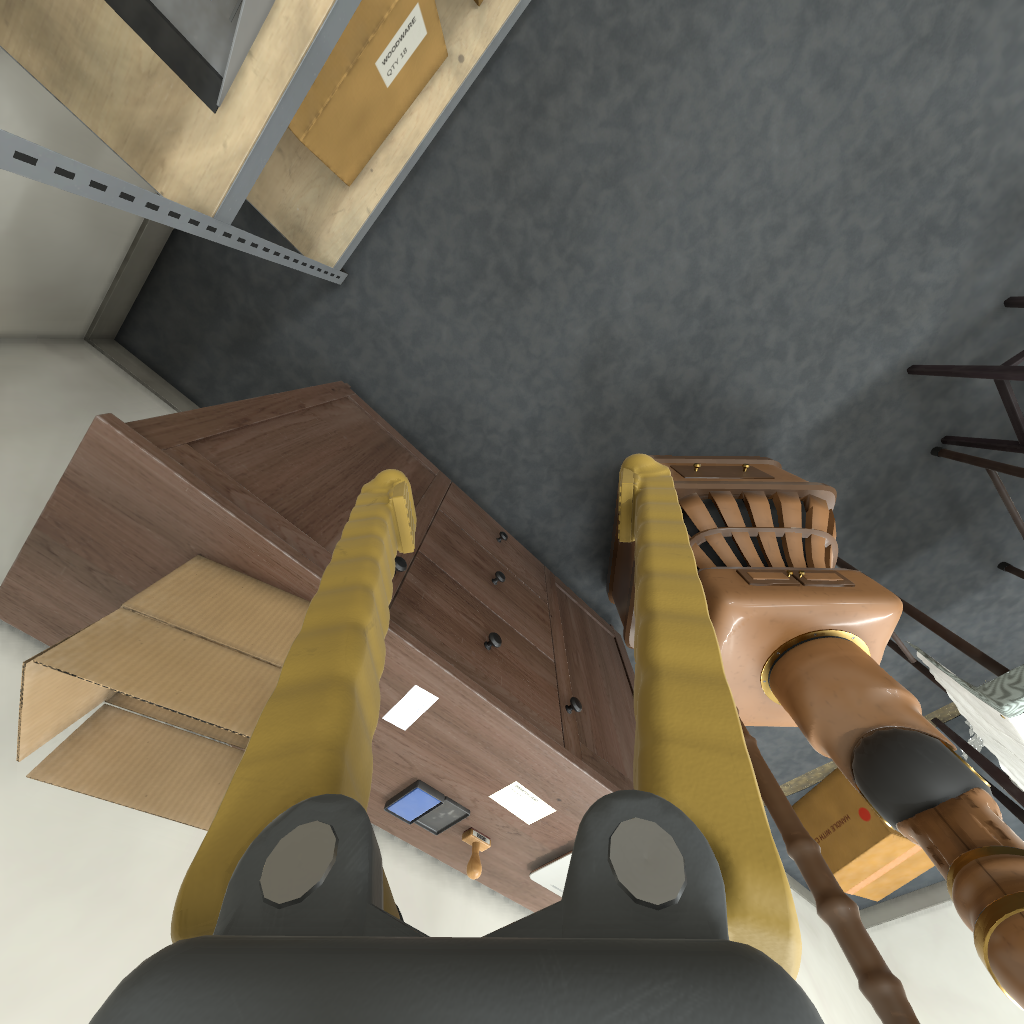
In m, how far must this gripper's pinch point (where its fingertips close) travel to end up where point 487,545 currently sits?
0.951

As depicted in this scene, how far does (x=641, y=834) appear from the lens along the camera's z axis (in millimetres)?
51

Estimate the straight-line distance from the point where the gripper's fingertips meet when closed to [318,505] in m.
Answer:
0.623

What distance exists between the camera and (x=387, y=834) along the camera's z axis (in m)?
0.864

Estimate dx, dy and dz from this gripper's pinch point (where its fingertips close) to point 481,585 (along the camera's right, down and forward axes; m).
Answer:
(-0.079, 0.197, 0.747)

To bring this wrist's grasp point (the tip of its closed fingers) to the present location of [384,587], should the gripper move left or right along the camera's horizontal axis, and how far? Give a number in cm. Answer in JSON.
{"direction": "left", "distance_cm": 5.1}

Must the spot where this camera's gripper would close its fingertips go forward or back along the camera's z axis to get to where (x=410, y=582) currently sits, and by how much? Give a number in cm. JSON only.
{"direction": "forward", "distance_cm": 53.9}

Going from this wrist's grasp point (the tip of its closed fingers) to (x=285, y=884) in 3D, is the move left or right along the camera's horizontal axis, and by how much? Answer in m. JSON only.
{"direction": "left", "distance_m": 0.030}

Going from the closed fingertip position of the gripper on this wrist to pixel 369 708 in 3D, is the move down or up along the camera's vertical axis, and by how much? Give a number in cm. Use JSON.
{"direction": "down", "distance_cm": 6.1}

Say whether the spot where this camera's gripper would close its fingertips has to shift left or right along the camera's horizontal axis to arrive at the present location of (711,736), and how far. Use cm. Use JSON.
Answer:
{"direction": "right", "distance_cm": 3.3}

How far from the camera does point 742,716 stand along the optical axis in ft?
2.774

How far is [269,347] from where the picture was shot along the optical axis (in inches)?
48.24

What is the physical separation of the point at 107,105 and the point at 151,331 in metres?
0.817

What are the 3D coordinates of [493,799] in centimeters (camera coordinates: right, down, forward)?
(-3.8, 59.5, 79.9)

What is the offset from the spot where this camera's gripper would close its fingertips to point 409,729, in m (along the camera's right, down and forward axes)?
(-0.193, 0.417, 0.488)

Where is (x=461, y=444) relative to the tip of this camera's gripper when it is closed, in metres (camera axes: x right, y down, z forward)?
(-0.177, -0.223, 1.105)

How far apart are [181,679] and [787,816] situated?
0.861 meters

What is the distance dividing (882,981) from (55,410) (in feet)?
5.921

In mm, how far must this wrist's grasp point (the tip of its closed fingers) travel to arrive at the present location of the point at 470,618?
664

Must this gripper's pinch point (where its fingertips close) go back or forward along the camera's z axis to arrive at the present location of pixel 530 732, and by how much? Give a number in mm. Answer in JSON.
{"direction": "forward", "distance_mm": 486}
